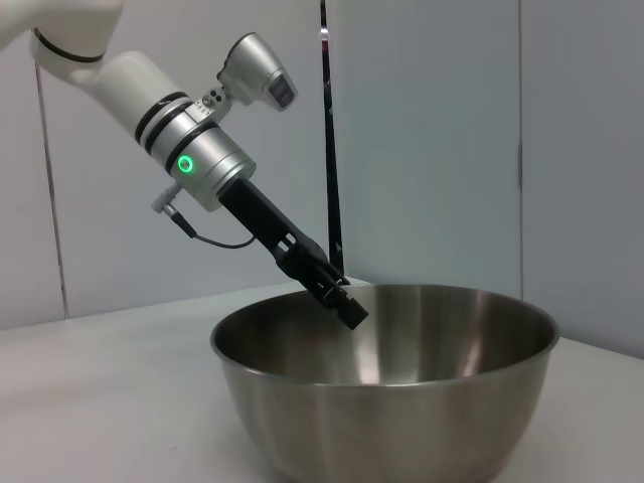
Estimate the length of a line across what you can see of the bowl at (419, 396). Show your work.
Real span ≈ 17.8 cm
Opposite edges: (228, 383), (541, 383)
Span in pixels = 541 - 228 = 313 px
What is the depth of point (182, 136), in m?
0.47
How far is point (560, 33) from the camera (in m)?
0.58
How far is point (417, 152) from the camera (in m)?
0.80
